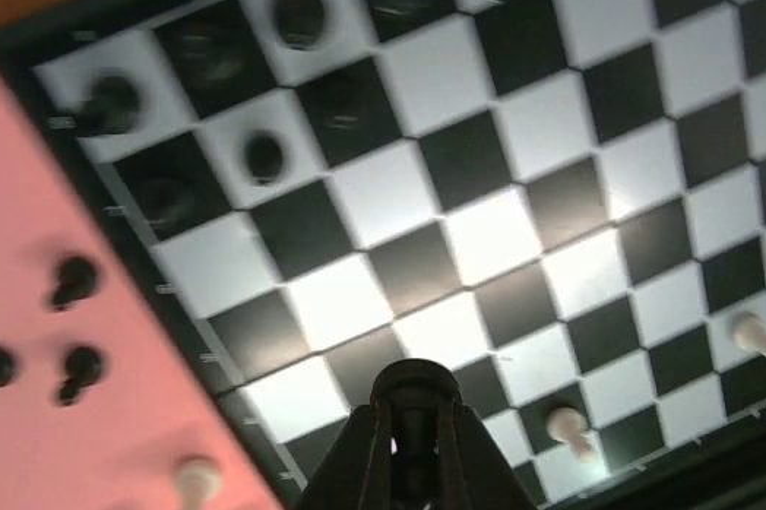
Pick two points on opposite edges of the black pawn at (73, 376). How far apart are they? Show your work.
True span ≈ 2.0 cm
Opposite edges: (57, 393), (98, 352)
Span in pixels = √((98 - 57)² + (393 - 352)²) = 58 px
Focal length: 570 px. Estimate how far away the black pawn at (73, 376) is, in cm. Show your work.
Distance = focal length × true span / span in pixels = 570 × 2.0 / 58 = 19.7 cm
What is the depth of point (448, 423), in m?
0.082
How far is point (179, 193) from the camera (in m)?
0.187
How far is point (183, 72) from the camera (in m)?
0.176
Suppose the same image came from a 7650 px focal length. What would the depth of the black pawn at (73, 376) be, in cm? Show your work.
Distance = focal length × true span / span in pixels = 7650 × 2.0 / 58 = 263.8 cm
